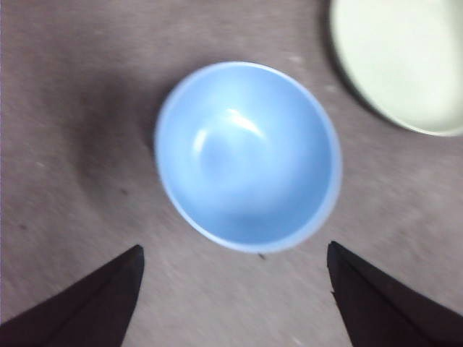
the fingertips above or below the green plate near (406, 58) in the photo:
below
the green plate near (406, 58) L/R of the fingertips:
right
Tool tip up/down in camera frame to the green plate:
up
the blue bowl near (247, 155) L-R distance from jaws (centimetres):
right 0.8
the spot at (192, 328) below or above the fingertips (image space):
below
